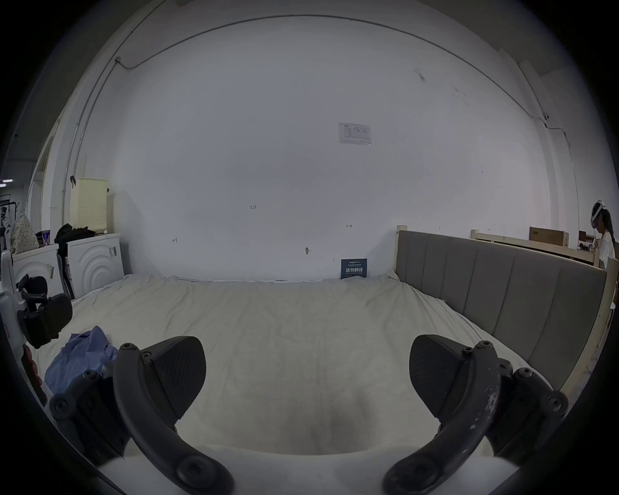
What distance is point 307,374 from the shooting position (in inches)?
14.71

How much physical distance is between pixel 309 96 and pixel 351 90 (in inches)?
12.88

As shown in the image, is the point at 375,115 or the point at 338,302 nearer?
the point at 338,302

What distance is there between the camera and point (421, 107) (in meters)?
1.032

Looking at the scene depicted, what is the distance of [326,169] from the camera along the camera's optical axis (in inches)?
43.34

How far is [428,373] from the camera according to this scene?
61 millimetres

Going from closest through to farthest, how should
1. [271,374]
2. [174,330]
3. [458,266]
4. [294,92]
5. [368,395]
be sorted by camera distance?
1. [368,395]
2. [271,374]
3. [174,330]
4. [458,266]
5. [294,92]

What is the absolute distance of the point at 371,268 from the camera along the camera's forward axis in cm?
120.0

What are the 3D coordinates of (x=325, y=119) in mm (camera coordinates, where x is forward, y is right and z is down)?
(1045, 106, -872)

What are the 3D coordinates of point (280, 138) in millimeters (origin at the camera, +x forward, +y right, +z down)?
(1054, -191, -716)

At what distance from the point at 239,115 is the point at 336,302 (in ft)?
4.394

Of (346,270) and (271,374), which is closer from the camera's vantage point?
(271,374)

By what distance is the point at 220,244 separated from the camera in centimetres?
113.4

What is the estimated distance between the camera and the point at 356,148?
1086mm

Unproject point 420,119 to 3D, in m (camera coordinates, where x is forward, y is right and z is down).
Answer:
(1.052, 0.891, -1.031)

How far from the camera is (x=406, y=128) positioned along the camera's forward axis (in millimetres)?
1067

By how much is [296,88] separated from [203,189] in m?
0.987

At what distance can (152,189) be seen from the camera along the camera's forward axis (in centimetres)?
104.7

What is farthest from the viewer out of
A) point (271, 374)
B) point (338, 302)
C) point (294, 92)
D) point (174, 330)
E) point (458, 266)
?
point (294, 92)

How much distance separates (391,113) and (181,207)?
5.569ft

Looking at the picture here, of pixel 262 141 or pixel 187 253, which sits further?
pixel 187 253

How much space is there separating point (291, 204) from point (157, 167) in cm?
115.6

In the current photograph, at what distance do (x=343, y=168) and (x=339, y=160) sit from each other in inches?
2.38
